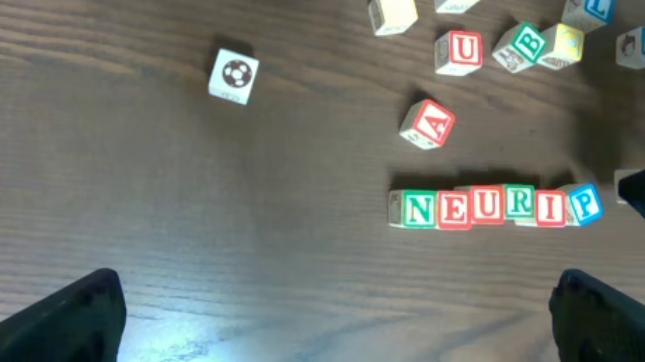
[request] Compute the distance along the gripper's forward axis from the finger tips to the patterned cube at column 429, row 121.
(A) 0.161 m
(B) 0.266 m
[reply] (B) 0.266 m
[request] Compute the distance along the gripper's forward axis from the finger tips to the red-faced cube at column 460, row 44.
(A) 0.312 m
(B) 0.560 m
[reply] (A) 0.312 m
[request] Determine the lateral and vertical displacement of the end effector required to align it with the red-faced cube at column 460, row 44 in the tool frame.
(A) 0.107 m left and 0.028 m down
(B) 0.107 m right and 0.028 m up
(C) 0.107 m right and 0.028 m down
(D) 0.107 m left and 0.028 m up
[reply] (C) 0.107 m right and 0.028 m down
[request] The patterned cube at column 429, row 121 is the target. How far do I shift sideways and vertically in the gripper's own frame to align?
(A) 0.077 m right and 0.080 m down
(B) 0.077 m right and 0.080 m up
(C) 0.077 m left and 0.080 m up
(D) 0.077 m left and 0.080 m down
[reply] (A) 0.077 m right and 0.080 m down
